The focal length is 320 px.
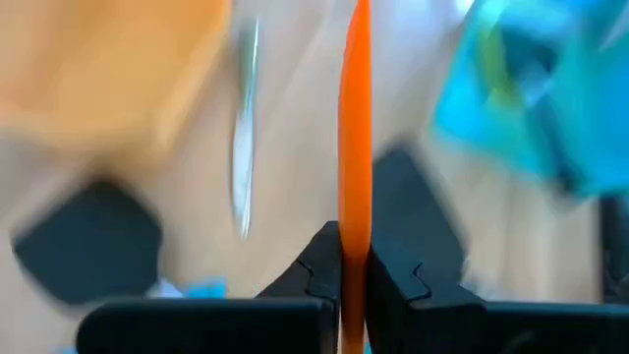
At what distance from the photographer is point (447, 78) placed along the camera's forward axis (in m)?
0.37

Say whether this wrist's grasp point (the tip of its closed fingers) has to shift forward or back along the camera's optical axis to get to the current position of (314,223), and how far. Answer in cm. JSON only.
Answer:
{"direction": "forward", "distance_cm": 16.5}

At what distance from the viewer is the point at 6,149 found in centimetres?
26.2

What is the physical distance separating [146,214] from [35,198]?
3.65 inches

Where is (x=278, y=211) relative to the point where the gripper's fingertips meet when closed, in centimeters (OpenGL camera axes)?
(-4.4, -0.8, -16.5)

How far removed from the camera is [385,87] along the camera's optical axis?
0.35 meters

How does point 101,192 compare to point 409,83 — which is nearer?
point 101,192

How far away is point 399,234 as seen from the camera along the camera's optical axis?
25.6cm

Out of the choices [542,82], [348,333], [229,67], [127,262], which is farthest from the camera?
[542,82]

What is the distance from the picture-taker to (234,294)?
0.24 metres

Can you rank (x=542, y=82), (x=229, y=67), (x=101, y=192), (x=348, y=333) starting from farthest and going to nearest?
(x=542, y=82), (x=229, y=67), (x=101, y=192), (x=348, y=333)

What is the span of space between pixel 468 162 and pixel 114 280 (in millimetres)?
325

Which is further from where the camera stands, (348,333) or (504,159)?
(504,159)

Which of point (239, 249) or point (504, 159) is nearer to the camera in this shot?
point (239, 249)

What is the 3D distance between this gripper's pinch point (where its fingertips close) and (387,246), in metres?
0.03

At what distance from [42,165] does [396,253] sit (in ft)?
1.01

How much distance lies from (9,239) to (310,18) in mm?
357

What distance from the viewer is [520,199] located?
1.035 ft

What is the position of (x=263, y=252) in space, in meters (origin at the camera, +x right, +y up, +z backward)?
(-0.044, -0.058, -0.259)

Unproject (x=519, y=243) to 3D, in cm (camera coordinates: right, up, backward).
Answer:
(18.9, -5.9, -29.5)

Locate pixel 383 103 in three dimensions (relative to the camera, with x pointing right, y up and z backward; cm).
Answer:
(7.1, 8.2, -34.1)

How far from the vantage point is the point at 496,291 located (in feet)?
0.89

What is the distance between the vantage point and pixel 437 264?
26.3 cm

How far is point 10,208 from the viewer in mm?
244

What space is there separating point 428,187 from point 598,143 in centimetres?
22.3

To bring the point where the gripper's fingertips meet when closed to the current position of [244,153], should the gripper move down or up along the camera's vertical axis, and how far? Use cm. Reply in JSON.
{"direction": "up", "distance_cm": 4.3}

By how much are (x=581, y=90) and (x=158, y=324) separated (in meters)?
0.51
